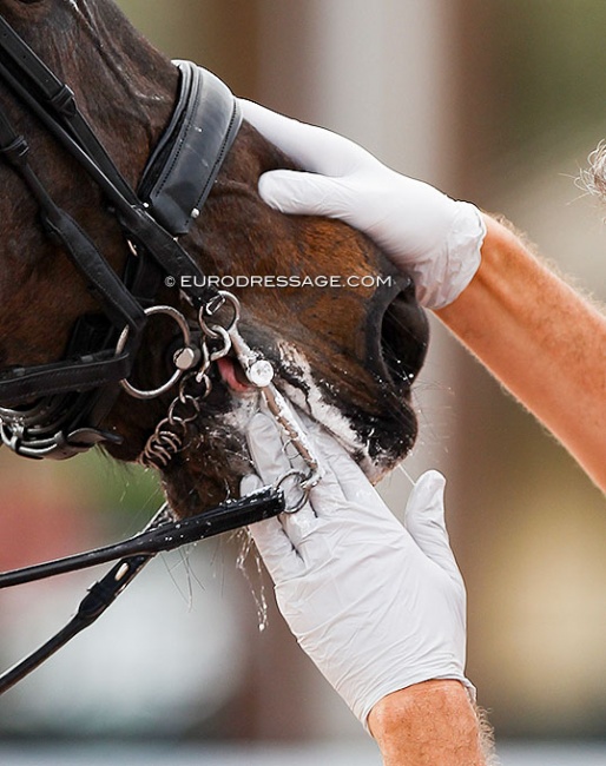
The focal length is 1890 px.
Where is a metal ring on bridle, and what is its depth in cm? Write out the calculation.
Position in the image: (177, 371)
Edges: (140, 398), (172, 306)
Size in the image = √((172 - 140)² + (398 - 306)²) = 97 px
Actual size ≈ 5.6 cm
Distance = focal length × actual size / size in the image = 1890 × 5.6 / 97 = 109.1 cm
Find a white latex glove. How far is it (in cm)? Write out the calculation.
Position in the image: (362, 575)
Edges: (265, 415), (423, 679)
Size in the image = √((423 - 265)² + (679 - 415)²) = 308 px
Actual size ≈ 18.2 cm
Distance = focal length × actual size / size in the image = 1890 × 18.2 / 308 = 111.7 cm
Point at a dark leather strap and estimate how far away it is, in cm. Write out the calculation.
Position in the image: (190, 149)
Edges: (165, 228), (213, 74)
Size in the image = √((213 - 165)² + (228 - 74)²) = 161 px
Actual size ≈ 9.3 cm
Distance = focal length × actual size / size in the image = 1890 × 9.3 / 161 = 109.2 cm
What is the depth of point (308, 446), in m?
1.10
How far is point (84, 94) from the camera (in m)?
1.07
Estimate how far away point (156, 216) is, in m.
1.08
